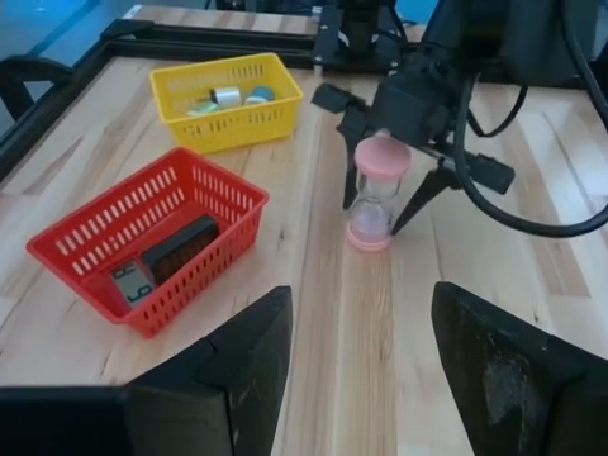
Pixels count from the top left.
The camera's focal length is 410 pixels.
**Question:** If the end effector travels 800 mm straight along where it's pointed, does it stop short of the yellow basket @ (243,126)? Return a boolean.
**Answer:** false

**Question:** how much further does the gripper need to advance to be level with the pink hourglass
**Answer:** 238 mm

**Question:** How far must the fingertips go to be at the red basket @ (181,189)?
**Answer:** 332 mm

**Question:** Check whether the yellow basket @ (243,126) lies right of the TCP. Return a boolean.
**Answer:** false

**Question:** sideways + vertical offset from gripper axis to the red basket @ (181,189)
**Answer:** 155 mm to the left, 41 mm down

